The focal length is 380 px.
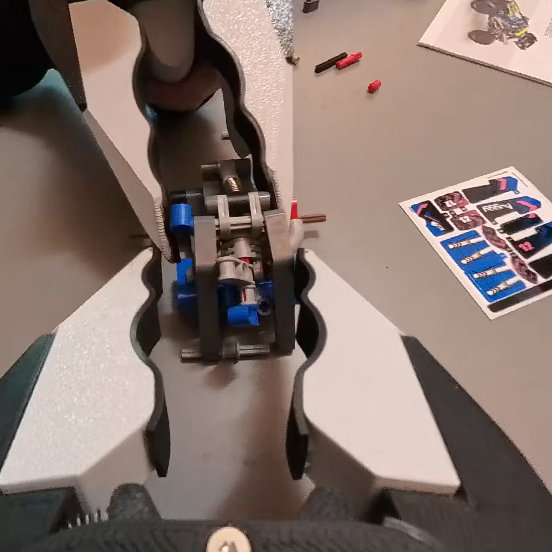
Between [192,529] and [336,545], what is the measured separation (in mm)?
19

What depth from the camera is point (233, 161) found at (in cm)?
16.6

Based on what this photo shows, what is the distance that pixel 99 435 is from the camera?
2.52 inches

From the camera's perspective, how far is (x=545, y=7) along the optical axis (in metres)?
0.362

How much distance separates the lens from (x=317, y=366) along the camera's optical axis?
0.275 feet

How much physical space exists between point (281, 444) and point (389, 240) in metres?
0.123

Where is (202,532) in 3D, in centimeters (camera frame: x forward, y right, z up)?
(5.0, -1.0, -3.5)

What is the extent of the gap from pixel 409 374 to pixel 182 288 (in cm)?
10.2

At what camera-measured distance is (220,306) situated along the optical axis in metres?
0.151

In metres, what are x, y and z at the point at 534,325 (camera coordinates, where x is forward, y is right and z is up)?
(0.203, 0.123, -0.025)

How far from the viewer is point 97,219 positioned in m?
0.203

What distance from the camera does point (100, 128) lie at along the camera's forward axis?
13.7 cm

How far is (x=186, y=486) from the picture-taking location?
14.4cm

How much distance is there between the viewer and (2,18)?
0.668 ft

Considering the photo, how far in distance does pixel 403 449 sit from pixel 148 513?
4.4 cm

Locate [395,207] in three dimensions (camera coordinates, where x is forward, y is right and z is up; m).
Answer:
(0.233, 0.066, 0.039)
